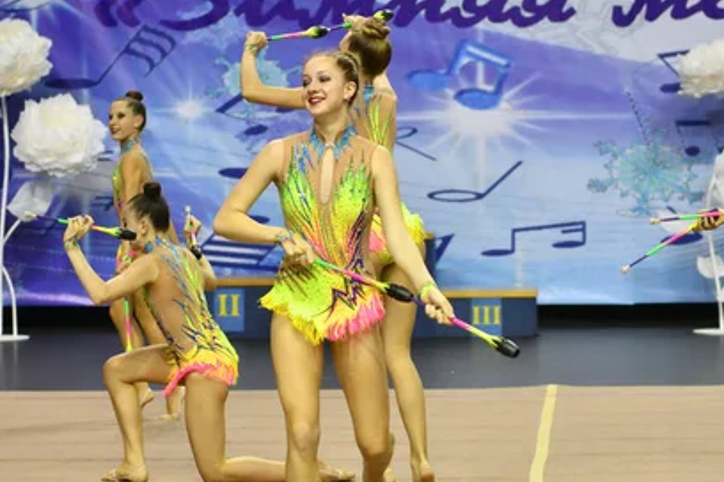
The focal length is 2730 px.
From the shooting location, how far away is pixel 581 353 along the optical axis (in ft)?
50.4

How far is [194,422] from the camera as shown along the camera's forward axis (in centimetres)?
861

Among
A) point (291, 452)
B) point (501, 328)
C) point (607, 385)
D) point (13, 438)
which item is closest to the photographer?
point (291, 452)

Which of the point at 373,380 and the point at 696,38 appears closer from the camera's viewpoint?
the point at 373,380

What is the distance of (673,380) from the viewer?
43.4 ft

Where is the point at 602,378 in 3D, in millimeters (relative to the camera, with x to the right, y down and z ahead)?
(1187, 679, 13482)

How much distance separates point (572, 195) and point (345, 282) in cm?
1106

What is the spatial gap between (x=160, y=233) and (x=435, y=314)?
134 inches

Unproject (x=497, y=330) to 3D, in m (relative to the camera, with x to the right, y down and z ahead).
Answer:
(0.84, 0.56, 16.99)

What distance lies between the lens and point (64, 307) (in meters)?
18.4

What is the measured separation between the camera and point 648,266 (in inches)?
701

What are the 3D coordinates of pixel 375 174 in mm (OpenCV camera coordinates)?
(33, -165, 6789)

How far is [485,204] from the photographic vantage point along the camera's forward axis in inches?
701

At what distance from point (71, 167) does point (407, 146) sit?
2253 mm

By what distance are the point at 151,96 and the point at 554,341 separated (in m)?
3.29

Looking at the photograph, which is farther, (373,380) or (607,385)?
(607,385)

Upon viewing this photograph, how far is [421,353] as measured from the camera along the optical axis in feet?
50.8

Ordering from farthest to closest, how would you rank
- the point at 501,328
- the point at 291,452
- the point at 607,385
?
the point at 501,328 → the point at 607,385 → the point at 291,452

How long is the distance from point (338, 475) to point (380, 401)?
193cm

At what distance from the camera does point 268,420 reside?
11.0 meters

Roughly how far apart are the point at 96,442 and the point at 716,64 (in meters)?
7.24

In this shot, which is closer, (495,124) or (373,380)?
(373,380)

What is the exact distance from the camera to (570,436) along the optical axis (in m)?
10.2
